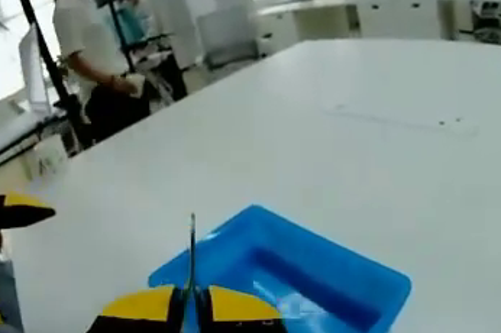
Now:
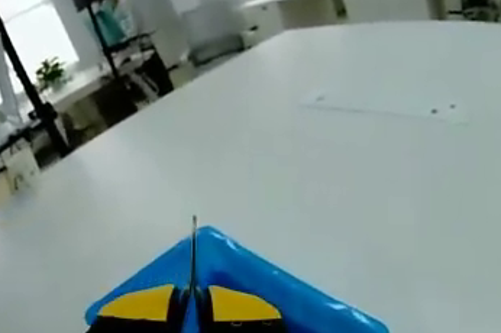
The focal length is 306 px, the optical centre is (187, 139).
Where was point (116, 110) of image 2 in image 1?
[131, 108]
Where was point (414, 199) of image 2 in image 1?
[422, 194]
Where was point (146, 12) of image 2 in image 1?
[164, 13]
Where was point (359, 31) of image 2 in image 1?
[373, 45]
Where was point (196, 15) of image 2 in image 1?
[212, 19]
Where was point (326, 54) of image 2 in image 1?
[344, 66]
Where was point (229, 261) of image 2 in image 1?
[273, 236]
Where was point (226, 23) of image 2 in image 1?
[242, 29]
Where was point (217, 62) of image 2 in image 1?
[234, 68]
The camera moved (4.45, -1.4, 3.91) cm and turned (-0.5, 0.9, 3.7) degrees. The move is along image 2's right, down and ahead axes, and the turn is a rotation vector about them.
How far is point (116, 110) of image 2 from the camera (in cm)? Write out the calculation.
Same point in image 1: (131, 108)
Lens distortion: small
Without the rotation = (131, 108) rotated by (0.5, -0.9, -3.7) degrees = (124, 109)
Disparity in x = 124 - 116 = 8 px, too small to triangulate
Depth: about 278.2 cm
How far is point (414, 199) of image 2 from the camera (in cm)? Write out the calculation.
Same point in image 1: (422, 194)
Lens distortion: too large to triangulate
Depth: about 22.3 cm
